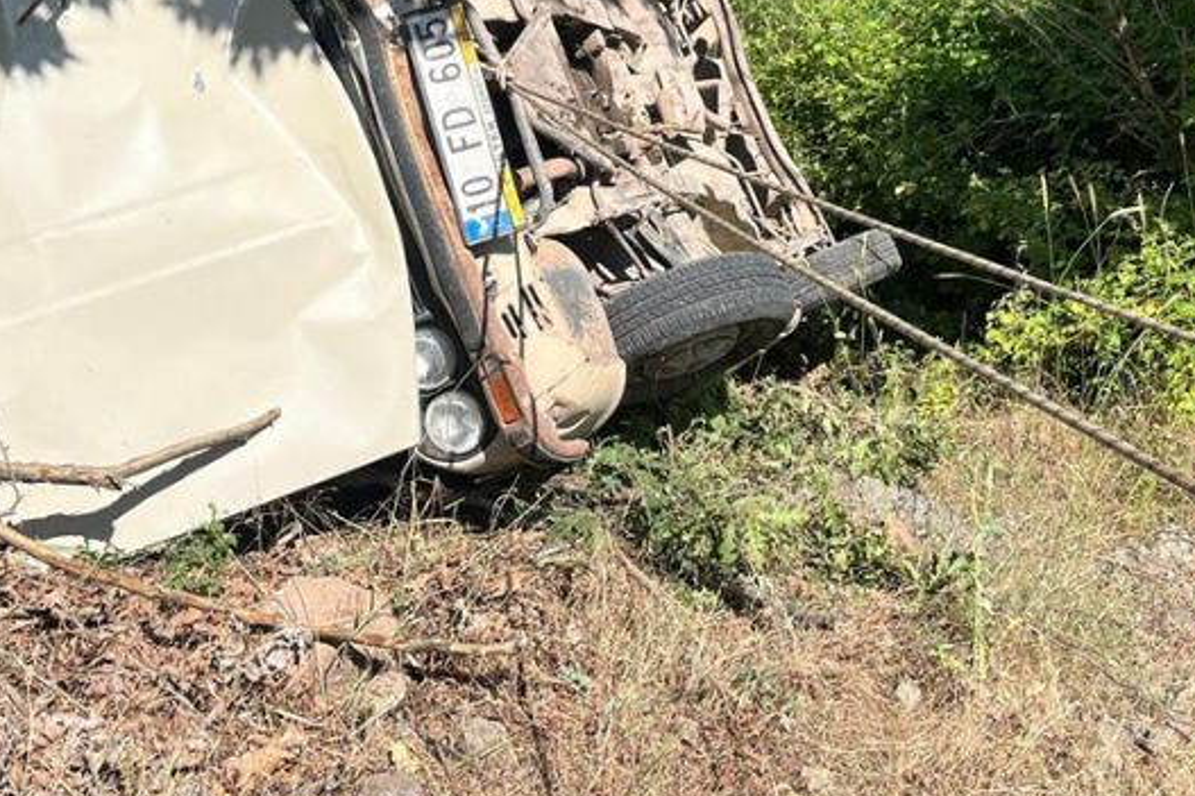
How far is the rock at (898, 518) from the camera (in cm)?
535.2
